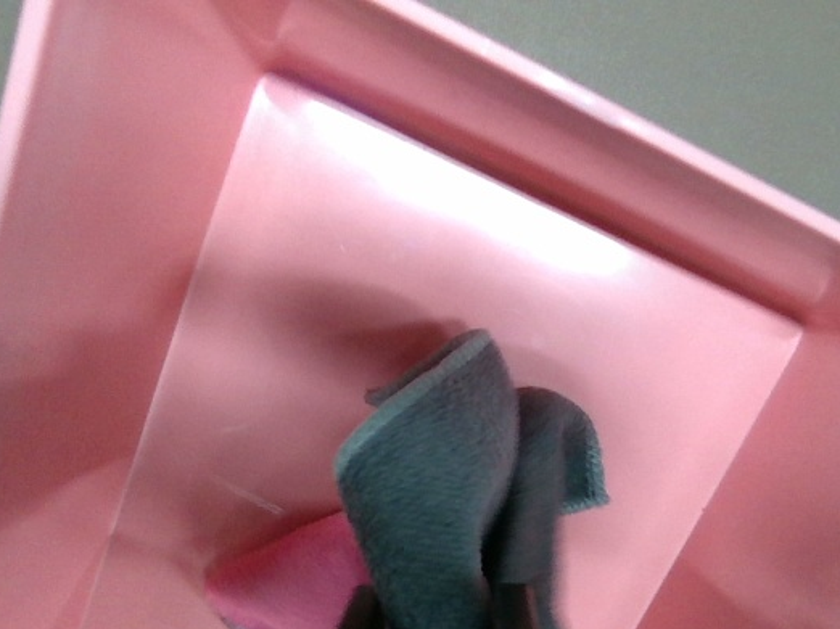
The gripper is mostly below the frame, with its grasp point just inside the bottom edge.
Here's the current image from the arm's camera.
offset from gripper axis to the bin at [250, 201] = Left 68 mm; up 117 mm.
axial distance tip to the bin = 62 mm.
